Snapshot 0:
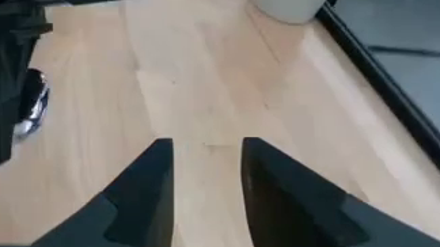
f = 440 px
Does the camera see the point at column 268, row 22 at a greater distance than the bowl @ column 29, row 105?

yes

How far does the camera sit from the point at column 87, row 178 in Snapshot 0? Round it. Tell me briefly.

32 centimetres or so.

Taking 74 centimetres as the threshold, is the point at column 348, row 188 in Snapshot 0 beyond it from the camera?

no

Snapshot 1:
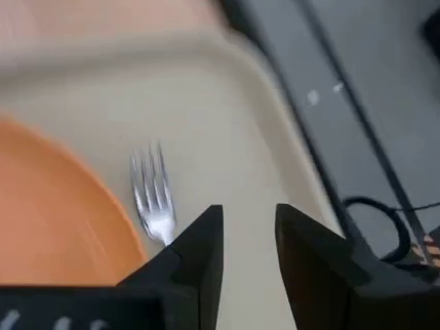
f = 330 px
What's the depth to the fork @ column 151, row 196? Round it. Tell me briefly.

22 centimetres or so.

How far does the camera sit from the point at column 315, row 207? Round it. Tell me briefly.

About 27 centimetres from the camera.

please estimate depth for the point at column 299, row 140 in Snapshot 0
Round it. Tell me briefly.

Estimated at 44 centimetres.

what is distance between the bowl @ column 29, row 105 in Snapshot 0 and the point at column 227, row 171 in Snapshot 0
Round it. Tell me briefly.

About 18 centimetres apart.

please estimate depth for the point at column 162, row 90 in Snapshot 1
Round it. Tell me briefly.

Maybe 24 centimetres.

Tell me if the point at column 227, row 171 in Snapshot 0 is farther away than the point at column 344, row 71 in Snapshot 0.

no

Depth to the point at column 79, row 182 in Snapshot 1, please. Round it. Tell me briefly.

Somewhere near 19 centimetres.

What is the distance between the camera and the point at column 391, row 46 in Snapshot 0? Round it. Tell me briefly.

Maybe 254 centimetres.

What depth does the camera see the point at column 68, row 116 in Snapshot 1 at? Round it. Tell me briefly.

21 centimetres or so.

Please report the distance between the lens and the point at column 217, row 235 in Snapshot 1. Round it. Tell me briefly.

The camera is 8 centimetres from the point at column 217, row 235 in Snapshot 1.

